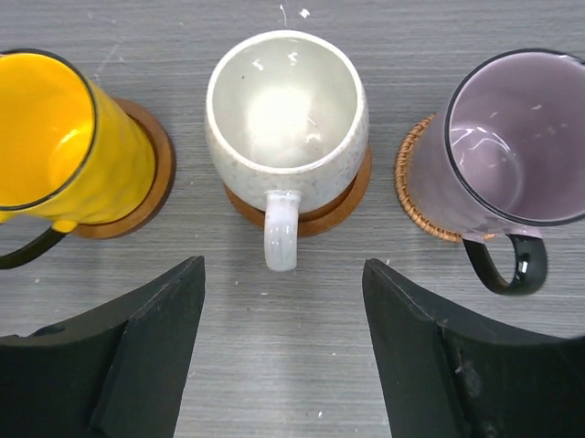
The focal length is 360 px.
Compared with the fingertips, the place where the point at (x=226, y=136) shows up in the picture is higher.
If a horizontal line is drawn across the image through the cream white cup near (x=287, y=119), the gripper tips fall below it.
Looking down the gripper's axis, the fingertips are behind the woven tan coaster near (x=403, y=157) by 12 centimetres.
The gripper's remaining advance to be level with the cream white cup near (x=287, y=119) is 10 centimetres.
